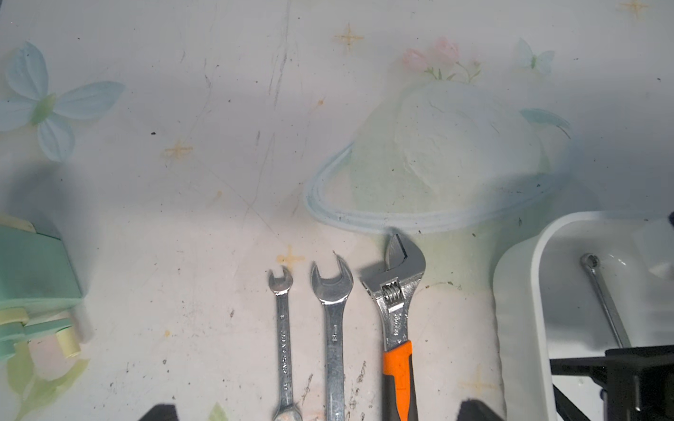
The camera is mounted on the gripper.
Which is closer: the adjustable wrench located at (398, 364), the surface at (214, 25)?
the adjustable wrench located at (398, 364)
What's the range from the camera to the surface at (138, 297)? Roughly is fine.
approximately 25 centimetres
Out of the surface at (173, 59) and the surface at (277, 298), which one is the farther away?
the surface at (173, 59)
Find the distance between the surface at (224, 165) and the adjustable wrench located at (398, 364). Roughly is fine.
approximately 22 centimetres
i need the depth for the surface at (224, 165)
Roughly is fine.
approximately 28 centimetres
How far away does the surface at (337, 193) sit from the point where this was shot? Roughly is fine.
approximately 29 centimetres
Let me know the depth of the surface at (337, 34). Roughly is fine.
approximately 33 centimetres
